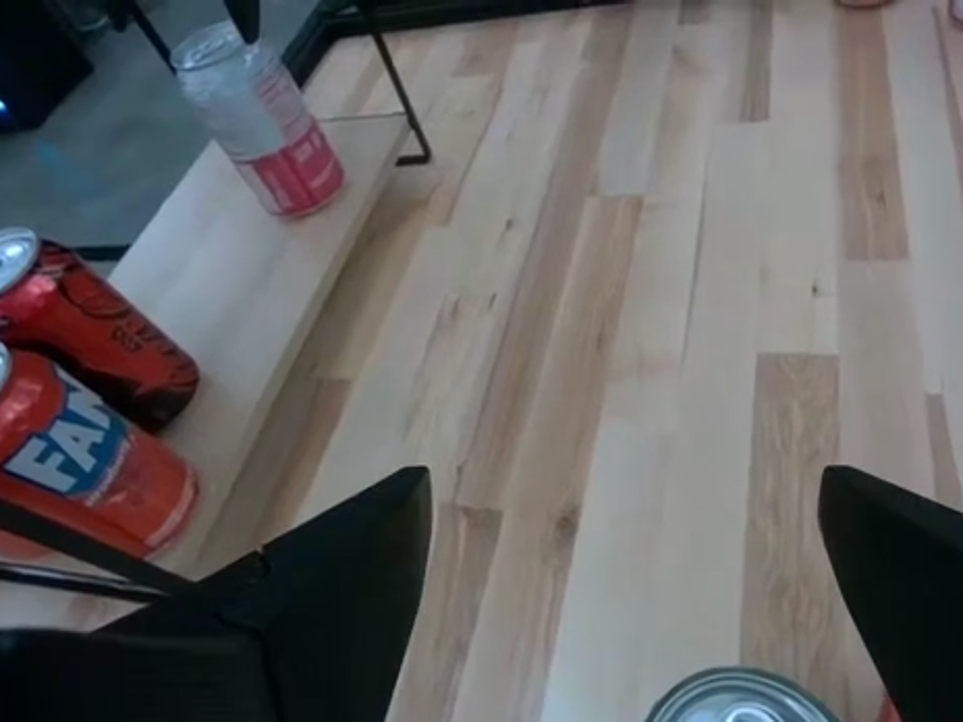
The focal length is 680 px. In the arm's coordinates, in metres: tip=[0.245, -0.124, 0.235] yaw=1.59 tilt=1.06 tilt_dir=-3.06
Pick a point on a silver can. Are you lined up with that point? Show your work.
Silver can: pixel (735, 706)
Spot straight below the gripper: (649, 701)
Offset right in the picture ≈ 0.024 m
Offset up in the picture ≈ -0.004 m
Picture right, in the arm's axes = (cos(yaw), sin(yaw)) = (cos(1.59), sin(1.59)) = (-0.019, 1.000)
Picture up, in the arm's axes = (-sin(yaw), cos(yaw)) = (-1.000, -0.019)
Move = offset right * picture right + offset up * picture up = 0.024 * (-0.019, 1.000) + (-0.004) * (-1.000, -0.019) = (0.004, 0.024) m
Target = tip + move = (0.245, -0.124) + (0.004, 0.024) = (0.249, -0.100) m
Distance to move = sqrt(0.004^2 + 0.024^2) = 0.024 m
Lined up (within 0.02 m)? 0.024 >= 0.02, so no
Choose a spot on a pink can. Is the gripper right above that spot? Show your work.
Pink can: pixel (237, 84)
Spot straight below the gripper: (649, 701)
Offset right in the picture ≈ -0.224 m
Offset up in the picture ≈ 0.356 m
Picture right, in the arm's axes = (cos(yaw), sin(yaw)) = (cos(1.59), sin(1.59)) = (-0.019, 1.000)
Picture up, in the arm's axes = (-sin(yaw), cos(yaw)) = (-1.000, -0.019)
Move = offset right * picture right + offset up * picture up = -0.224 * (-0.019, 1.000) + 0.356 * (-1.000, -0.019) = (-0.352, -0.231) m
Target = tip + move = (0.245, -0.124) + (-0.352, -0.231) = (-0.107, -0.355) m
Distance to move = sqrt((-0.352)^2 + (-0.231)^2) = 0.421 m
Lined up (within 0.02 m)? 0.421 >= 0.02, so no
